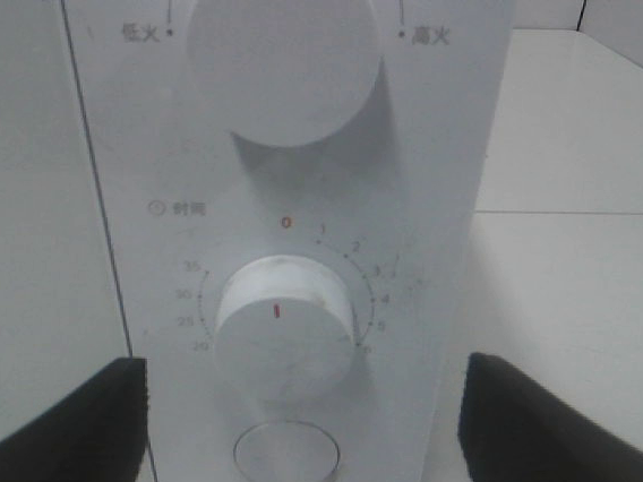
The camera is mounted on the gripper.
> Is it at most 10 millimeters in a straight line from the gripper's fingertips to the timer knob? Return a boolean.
false
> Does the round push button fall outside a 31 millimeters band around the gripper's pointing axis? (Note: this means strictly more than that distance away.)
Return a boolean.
true
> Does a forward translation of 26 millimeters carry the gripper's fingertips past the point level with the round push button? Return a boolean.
false
